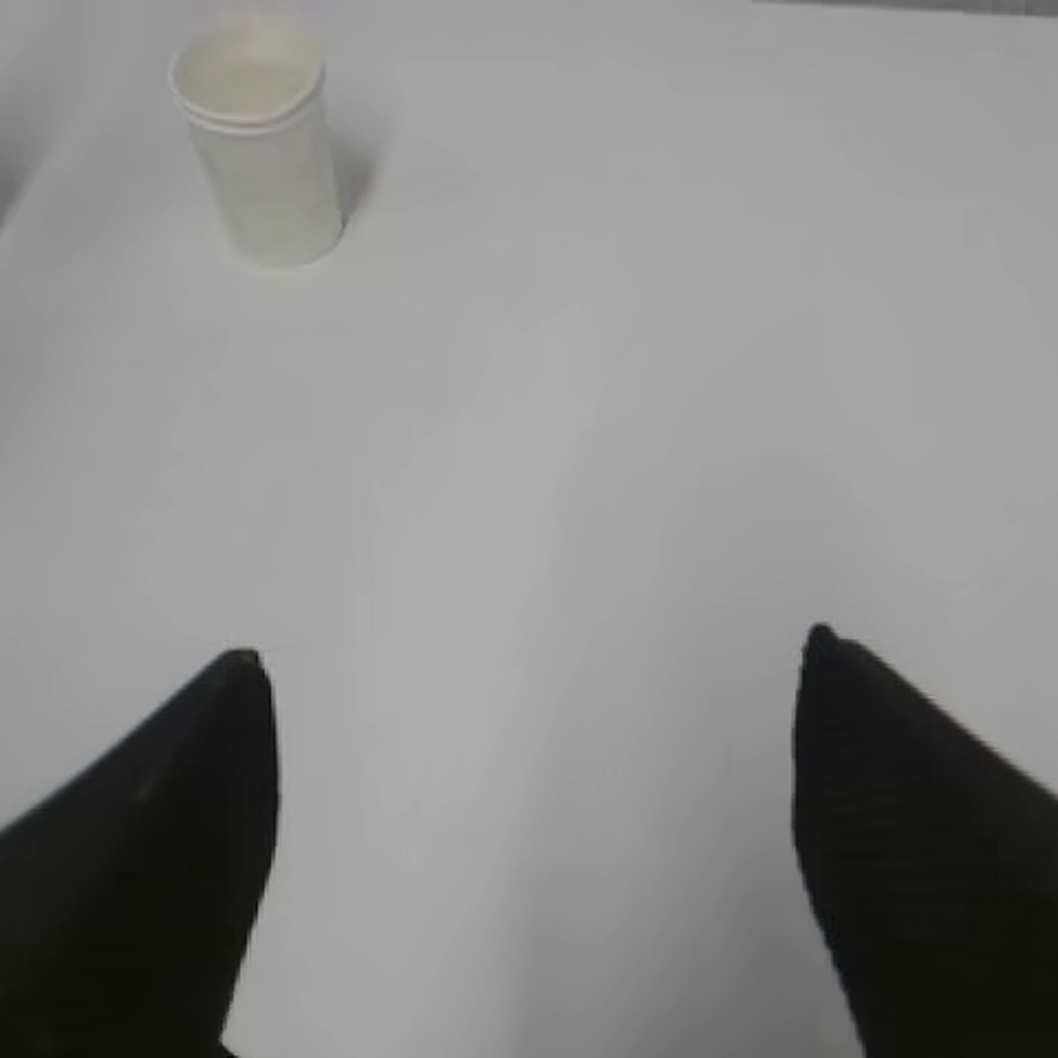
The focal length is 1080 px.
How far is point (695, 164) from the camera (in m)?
0.585
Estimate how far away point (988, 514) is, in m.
0.443
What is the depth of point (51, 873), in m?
0.076
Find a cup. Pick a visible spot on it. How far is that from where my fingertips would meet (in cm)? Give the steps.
Where the fingertips would meet: at (534, 715), depth: about 12.1 cm
Cup: at (258, 148), depth: about 47.0 cm
Forward = object depth - fingertip depth = 47.0 - 12.1 = 34.9 cm
Right of the fingertips: about -12.2 cm
Down from the fingertips: about -17.3 cm
Straight-line distance = sqrt(forward^2 + right^2 + down^2) = sqrt(34.9^2 + (-12.2)^2 + (-17.3)^2) = 40.8 cm
